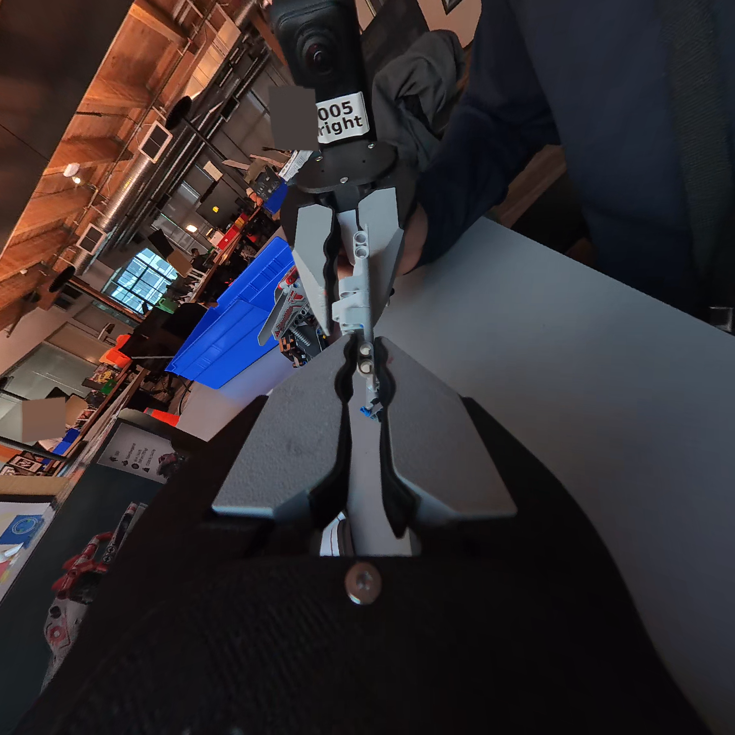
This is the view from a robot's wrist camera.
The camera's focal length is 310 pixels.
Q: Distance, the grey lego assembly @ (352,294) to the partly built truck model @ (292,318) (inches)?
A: About 8.6 in apart.
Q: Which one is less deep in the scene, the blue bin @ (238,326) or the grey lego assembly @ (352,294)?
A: The grey lego assembly is the nearer one.
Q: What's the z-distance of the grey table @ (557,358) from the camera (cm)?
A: Roughly 18.4 cm.
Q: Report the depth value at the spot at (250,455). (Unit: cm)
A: It's roughly 7.6 cm from the lens.
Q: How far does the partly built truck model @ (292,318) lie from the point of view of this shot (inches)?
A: The partly built truck model @ (292,318) sits about 13.8 in away.
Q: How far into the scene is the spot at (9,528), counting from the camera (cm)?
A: It's roughly 31.2 cm from the lens.
